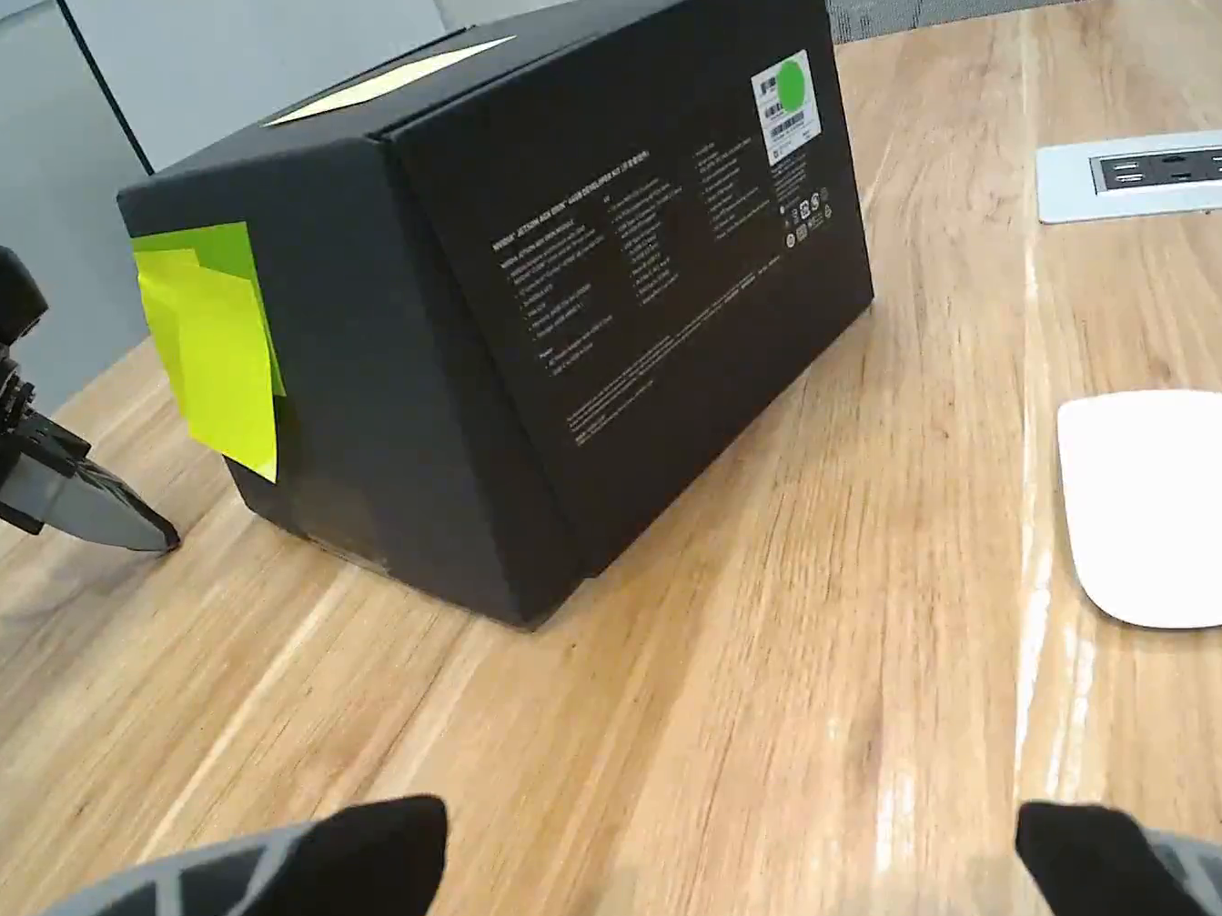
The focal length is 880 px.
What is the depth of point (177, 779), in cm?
28.8
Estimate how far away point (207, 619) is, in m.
0.36
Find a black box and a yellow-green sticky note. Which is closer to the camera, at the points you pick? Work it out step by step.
Black box: pixel (548, 266), depth ≈ 25.7 cm
Yellow-green sticky note: pixel (199, 285), depth ≈ 31.5 cm
Comparison: 25.7 < 31.5
Closer: black box
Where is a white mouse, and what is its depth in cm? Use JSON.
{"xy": [1170, 504], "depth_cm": 25.2}
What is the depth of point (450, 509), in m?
0.28
